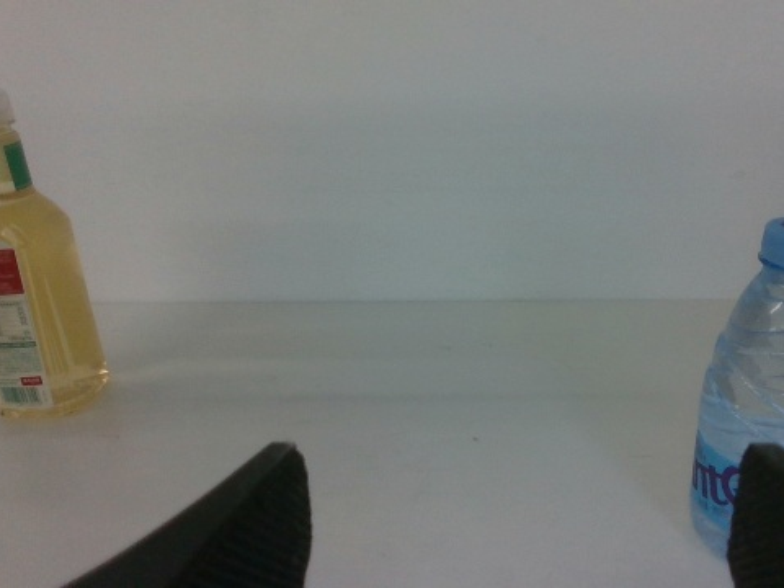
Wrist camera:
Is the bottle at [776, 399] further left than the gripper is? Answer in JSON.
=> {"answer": false}
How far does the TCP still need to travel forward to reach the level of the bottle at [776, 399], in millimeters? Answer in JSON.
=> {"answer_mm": 184}
